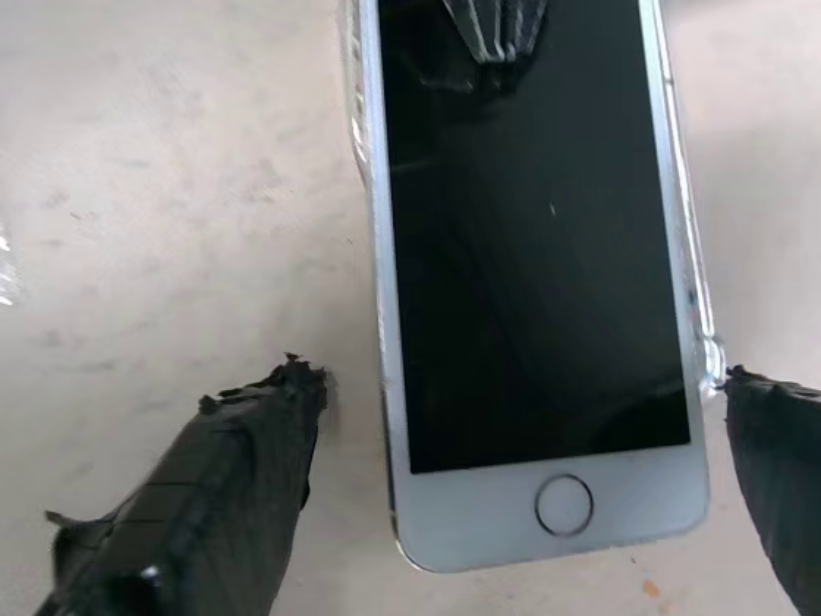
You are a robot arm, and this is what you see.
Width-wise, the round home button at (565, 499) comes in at 0.4 inches.
